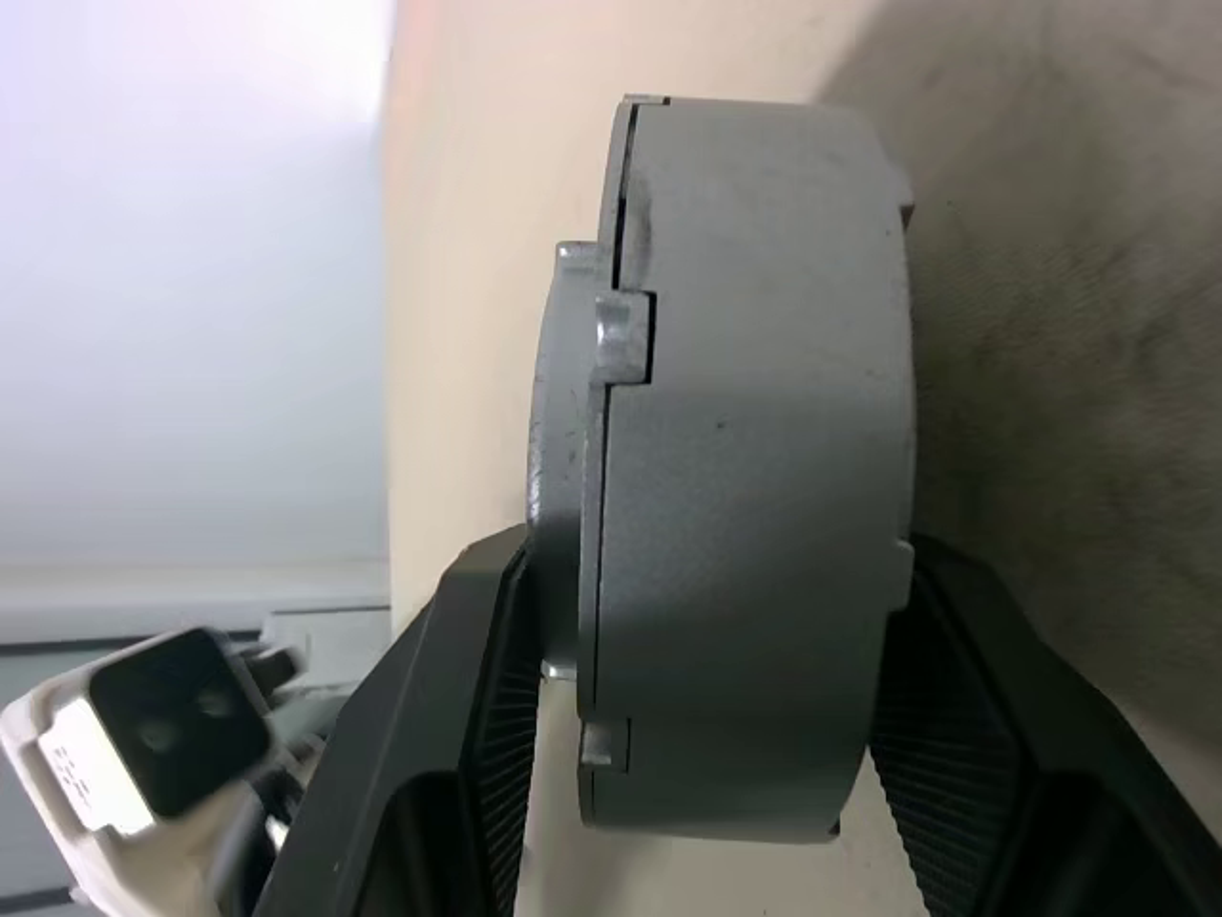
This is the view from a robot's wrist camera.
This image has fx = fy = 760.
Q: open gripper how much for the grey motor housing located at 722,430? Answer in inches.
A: 1.5 in
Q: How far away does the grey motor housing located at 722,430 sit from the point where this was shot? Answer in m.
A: 0.066 m
